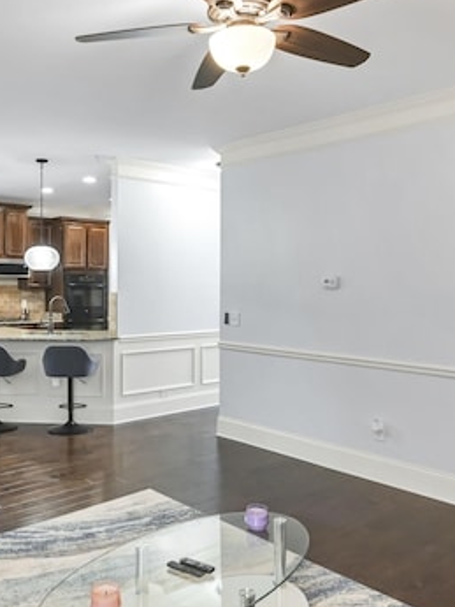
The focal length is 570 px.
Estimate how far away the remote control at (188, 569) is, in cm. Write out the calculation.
Edges: (167, 563), (203, 576)
True size across the line of sight ≈ 14.9 cm
Size in the image = √((203 - 167)² + (576 - 563)²) = 38 px
Depth = focal length × true size / size in the image = 570 × 14.9 / 38 = 223.5 cm
